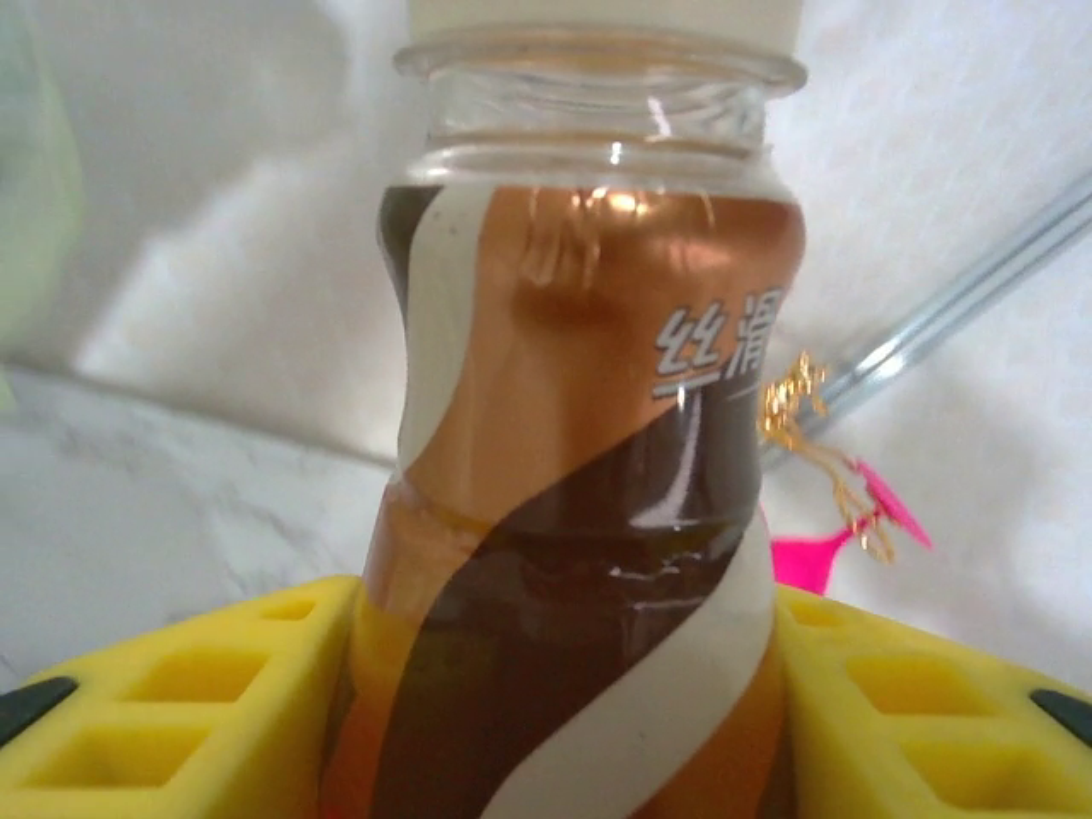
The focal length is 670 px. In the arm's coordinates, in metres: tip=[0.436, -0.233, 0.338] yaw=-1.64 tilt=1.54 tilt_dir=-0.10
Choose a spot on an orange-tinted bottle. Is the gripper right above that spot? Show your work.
Orange-tinted bottle: at (563, 657)
Going straight down, the gripper lands: below the image
Offset right in the image ≈ -0.013 m
Offset up in the image ≈ -0.024 m (measured in the arm's xy plane; from this camera angle, the point appears above the landing spot)
Image right, in the arm's axes = (cos(yaw), sin(yaw)) = (cos(-1.64), sin(-1.64)) = (-0.069, -0.998)
Image up, in the arm's axes = (-sin(yaw), cos(yaw)) = (0.998, -0.069)
Move = offset right × image right + offset up × image up = -0.013 × (-0.069, -0.998) + (-0.024) × (0.998, -0.069) = (-0.023, 0.015) m
Target = tip + move = (0.436, -0.233) + (-0.023, 0.015) = (0.413, -0.218) m
Length of the move = √((-0.023)² + 0.015²) = 0.027 m
Lined up (within 0.02 m)? 0.027 ≥ 0.02, so no
